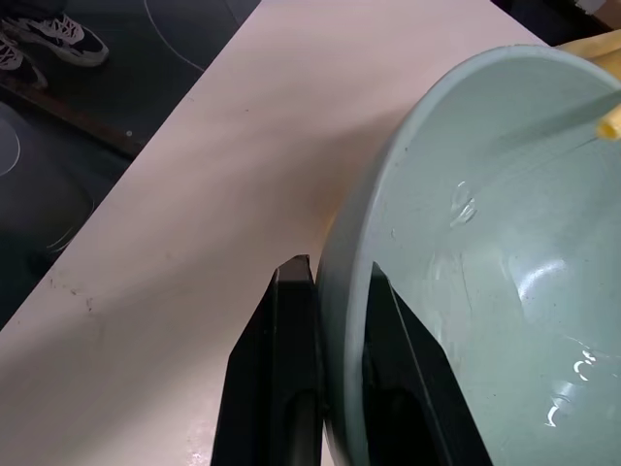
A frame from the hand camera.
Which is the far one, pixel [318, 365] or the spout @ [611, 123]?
The spout @ [611, 123], I'd say.

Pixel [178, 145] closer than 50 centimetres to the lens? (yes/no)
yes

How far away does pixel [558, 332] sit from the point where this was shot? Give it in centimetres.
That's 14.0 centimetres.

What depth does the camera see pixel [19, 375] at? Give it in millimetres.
199 millimetres or so.

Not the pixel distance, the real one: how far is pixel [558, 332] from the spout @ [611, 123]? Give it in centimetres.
I get 7.7 centimetres.

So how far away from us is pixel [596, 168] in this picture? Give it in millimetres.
Maybe 125 millimetres.

